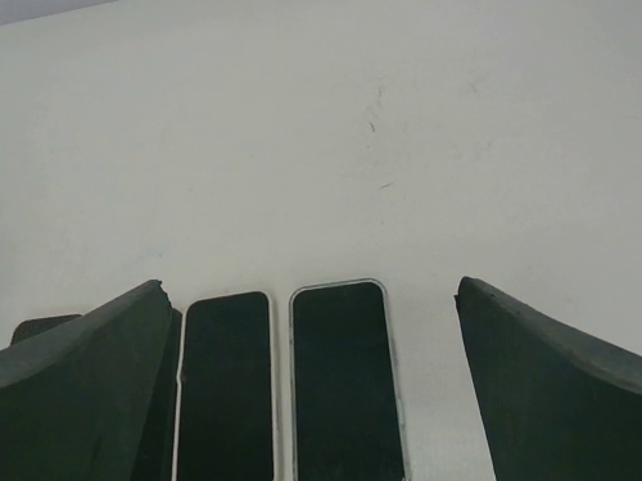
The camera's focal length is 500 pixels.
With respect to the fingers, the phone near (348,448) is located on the right.
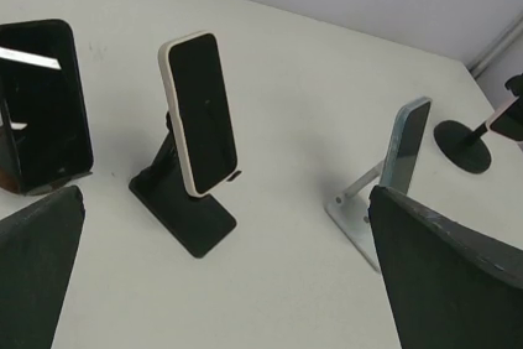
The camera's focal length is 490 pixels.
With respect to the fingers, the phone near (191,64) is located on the left.
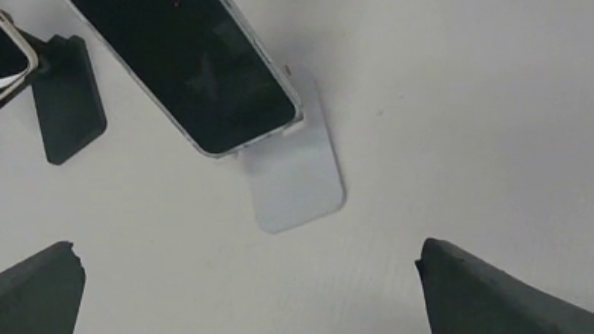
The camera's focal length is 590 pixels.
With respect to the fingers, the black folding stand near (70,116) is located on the left.
